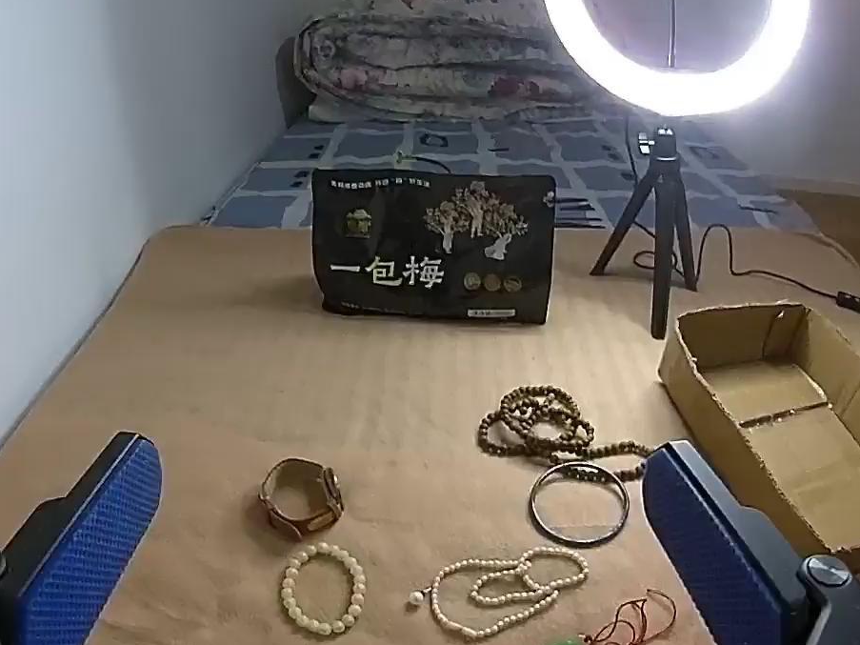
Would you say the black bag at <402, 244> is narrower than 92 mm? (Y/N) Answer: N
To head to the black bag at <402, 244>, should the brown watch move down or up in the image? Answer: Up
